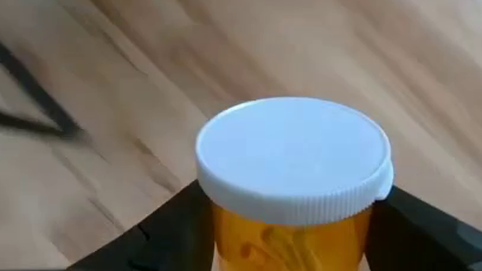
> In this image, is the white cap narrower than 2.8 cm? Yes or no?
no
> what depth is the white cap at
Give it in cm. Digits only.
8.4
